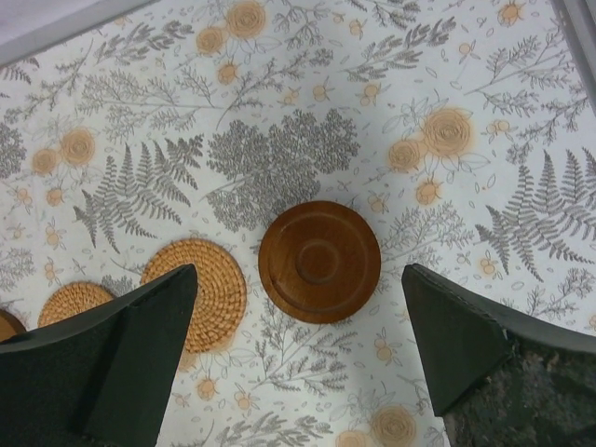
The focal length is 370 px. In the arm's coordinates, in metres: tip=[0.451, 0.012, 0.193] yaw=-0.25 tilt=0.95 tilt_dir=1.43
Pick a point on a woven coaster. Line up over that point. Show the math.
Woven coaster: at (75, 298)
Where the gripper would land: (331, 261)
Offset right in the picture ≈ -0.255 m
Offset up in the picture ≈ -0.037 m
Picture right, in the arm's axes = (cos(yaw), sin(yaw)) = (cos(-0.25), sin(-0.25)) = (0.969, -0.247)
Picture up, in the arm's axes = (-sin(yaw), cos(yaw)) = (0.247, 0.969)
Move = offset right · picture right + offset up · picture up = -0.255 · (0.969, -0.247) + (-0.037) · (0.247, 0.969) = (-0.256, 0.027) m
Target = tip + move = (0.451, 0.012) + (-0.256, 0.027) = (0.195, 0.039) m
Distance to move = √((-0.256)² + 0.027²) = 0.257 m
Lined up to begin with (within 0.02 m)? 0.257 ≥ 0.02, so no
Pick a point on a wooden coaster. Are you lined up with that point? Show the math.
Wooden coaster: at (319, 253)
Where the gripper would land: (331, 261)
Offset right in the picture ≈ -0.010 m
Offset up in the picture ≈ 0.007 m
Picture right, in the arm's axes = (cos(yaw), sin(yaw)) = (cos(-0.25), sin(-0.25)) = (0.969, -0.247)
Picture up, in the arm's axes = (-sin(yaw), cos(yaw)) = (0.247, 0.969)
Move = offset right · picture right + offset up · picture up = -0.010 · (0.969, -0.247) + 0.007 · (0.247, 0.969) = (-0.008, 0.009) m
Target = tip + move = (0.451, 0.012) + (-0.008, 0.009) = (0.443, 0.021) m
Distance to move = √((-0.008)² + 0.009²) = 0.012 m
Lined up (within 0.02 m)? 0.012 < 0.02, so yes
